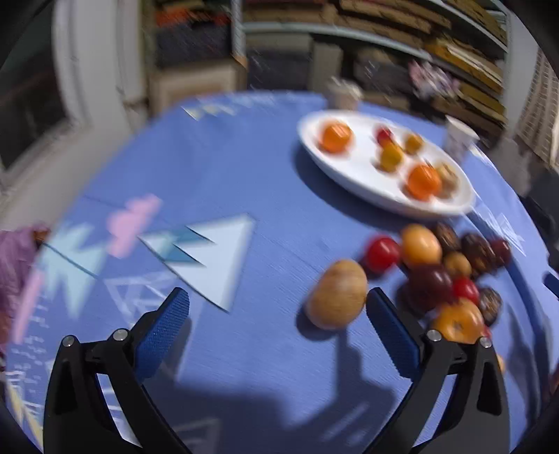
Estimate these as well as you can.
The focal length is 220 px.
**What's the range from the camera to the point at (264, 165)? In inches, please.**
10.2

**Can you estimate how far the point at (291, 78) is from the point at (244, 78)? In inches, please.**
11.4

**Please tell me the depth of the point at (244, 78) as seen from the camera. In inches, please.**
39.7

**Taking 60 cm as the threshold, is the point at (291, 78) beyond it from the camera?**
yes

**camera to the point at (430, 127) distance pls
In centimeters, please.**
43.8

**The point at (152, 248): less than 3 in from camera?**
no

